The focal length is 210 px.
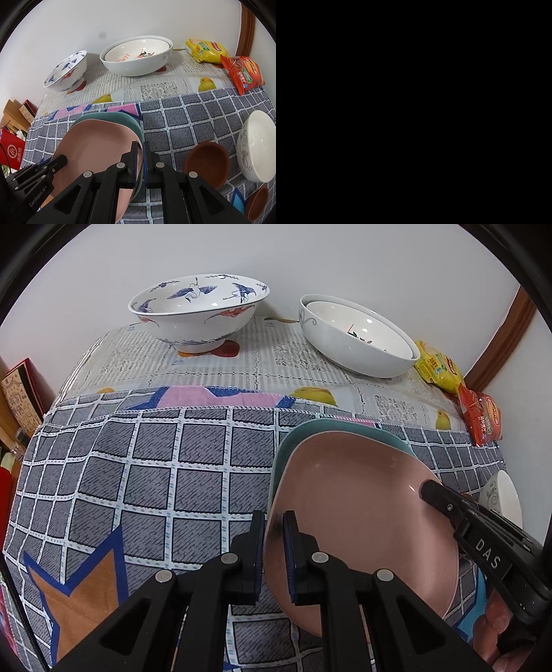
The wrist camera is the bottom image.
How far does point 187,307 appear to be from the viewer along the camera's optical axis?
245 millimetres

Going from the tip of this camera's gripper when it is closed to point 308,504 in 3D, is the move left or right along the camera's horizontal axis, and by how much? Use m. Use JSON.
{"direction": "right", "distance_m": 0.025}

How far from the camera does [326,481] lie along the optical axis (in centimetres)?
15.2

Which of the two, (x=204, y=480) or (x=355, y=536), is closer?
(x=355, y=536)

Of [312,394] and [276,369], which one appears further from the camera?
[276,369]

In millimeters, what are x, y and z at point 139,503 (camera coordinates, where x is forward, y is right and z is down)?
(138, -102, 30)

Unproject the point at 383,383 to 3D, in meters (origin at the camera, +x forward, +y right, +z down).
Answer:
(0.270, 0.166, -0.120)

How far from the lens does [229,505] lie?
0.156 metres

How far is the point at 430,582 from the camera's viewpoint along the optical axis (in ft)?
0.340

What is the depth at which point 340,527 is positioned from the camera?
0.140m

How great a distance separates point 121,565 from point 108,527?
3.0 centimetres

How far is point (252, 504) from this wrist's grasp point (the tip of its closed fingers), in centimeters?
3.2

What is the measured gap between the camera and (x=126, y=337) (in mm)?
243

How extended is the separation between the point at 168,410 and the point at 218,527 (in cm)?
11.2

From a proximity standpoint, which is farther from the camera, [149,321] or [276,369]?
[276,369]

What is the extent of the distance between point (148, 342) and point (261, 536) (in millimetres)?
319

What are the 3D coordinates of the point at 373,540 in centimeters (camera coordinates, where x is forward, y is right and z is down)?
(13.7, 7.5, 5.7)

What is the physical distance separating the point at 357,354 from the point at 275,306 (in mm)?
198

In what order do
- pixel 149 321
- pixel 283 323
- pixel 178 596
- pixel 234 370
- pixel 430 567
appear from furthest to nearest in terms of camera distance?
pixel 283 323, pixel 234 370, pixel 149 321, pixel 430 567, pixel 178 596

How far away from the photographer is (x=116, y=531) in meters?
0.119

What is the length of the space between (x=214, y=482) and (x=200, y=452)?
27 millimetres

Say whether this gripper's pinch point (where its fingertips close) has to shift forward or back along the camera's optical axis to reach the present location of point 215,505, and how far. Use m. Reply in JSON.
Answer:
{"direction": "forward", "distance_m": 0.024}

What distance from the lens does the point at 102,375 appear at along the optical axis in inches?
7.78

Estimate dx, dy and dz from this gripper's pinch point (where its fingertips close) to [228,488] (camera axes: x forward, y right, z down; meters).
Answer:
(0.032, -0.034, -0.015)

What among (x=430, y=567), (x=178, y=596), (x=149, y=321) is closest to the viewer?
(x=178, y=596)

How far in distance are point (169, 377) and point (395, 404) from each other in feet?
0.937

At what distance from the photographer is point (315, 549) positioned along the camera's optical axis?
8.5 cm
